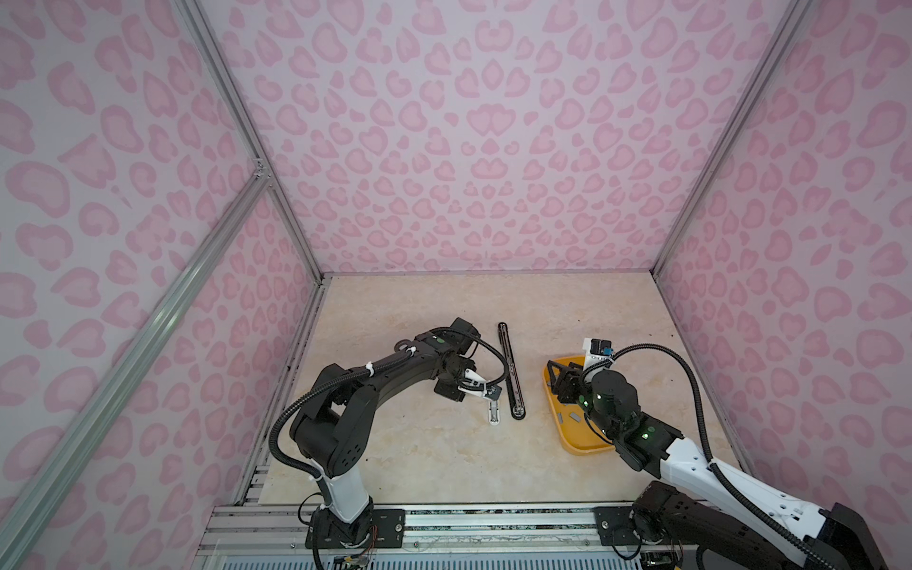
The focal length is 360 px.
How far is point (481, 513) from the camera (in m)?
0.779
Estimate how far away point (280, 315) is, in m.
1.059
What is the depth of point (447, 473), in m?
0.825
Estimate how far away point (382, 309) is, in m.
1.149
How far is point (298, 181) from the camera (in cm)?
100.1
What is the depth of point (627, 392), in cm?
58.4
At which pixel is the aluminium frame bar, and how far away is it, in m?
(257, 179), 0.911 m
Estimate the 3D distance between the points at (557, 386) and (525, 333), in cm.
35.3
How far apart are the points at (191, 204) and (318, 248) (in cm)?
46.5
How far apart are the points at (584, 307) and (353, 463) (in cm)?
85.5
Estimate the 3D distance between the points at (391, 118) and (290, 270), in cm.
56.2
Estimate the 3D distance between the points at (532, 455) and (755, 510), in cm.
47.2
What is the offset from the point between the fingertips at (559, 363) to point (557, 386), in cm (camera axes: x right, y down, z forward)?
-2.4, 3.3, -8.2
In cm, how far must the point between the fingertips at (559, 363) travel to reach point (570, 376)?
11.0
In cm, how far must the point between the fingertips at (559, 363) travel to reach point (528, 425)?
20.1
